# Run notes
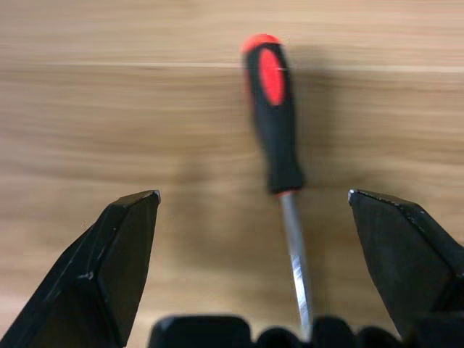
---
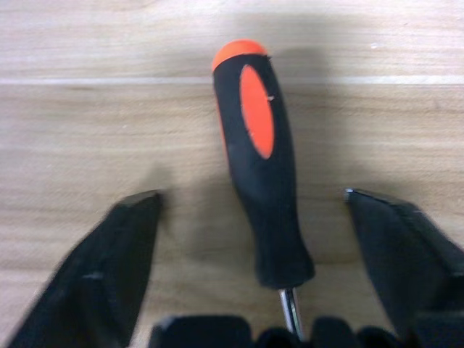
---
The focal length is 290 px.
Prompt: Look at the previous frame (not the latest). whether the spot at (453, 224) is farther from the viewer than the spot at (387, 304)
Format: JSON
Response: {"answer": true}

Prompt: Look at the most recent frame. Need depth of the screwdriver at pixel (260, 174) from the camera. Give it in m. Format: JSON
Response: {"answer_m": 0.096}

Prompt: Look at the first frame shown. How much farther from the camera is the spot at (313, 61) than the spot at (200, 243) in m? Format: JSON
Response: {"answer_m": 0.035}

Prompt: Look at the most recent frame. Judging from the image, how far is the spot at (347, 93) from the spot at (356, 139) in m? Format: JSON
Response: {"answer_m": 0.021}

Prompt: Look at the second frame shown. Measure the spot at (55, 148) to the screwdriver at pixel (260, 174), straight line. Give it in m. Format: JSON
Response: {"answer_m": 0.089}

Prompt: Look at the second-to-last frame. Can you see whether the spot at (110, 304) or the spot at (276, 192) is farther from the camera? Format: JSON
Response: {"answer": "spot at (276, 192)"}

